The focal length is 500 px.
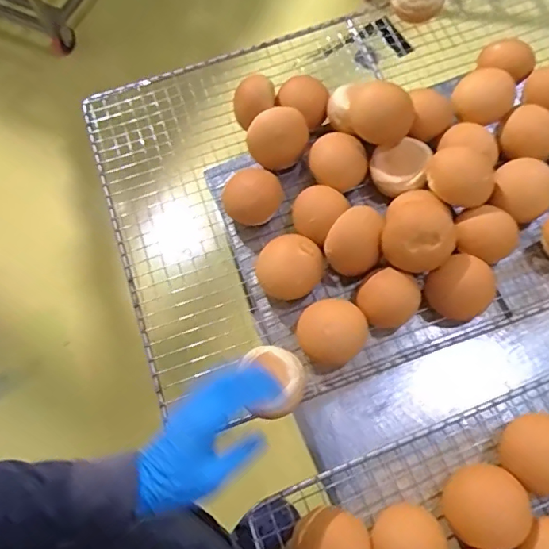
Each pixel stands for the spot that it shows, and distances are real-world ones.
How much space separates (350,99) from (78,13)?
148.2 cm

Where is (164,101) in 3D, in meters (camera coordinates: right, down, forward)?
(-0.166, -0.262, 0.761)

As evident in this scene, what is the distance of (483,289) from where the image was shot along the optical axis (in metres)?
0.585

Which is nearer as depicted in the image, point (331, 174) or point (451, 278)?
point (451, 278)

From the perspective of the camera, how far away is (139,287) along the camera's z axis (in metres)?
0.655

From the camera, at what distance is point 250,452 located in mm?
461

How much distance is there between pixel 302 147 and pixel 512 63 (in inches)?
12.09

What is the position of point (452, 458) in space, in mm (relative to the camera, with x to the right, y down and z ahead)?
(198, 204, 561)

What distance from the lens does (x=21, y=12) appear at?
176.2 centimetres

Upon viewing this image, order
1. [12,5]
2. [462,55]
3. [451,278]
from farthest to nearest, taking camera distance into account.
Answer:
[12,5], [462,55], [451,278]

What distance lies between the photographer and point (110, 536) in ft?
1.389

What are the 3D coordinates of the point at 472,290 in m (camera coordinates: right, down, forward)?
(0.227, 0.019, 0.579)

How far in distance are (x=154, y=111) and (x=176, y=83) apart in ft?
0.185

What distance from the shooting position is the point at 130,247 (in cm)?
68.1

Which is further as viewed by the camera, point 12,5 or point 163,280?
point 12,5

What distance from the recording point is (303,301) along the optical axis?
63.8 cm

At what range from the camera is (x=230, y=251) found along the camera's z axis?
674 mm

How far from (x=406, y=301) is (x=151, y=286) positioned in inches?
12.70

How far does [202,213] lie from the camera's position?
2.278ft

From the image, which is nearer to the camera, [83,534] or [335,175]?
[83,534]

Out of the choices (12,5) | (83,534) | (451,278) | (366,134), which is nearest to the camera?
(83,534)

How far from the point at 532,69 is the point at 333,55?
28.7 centimetres

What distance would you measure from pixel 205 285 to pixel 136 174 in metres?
0.205
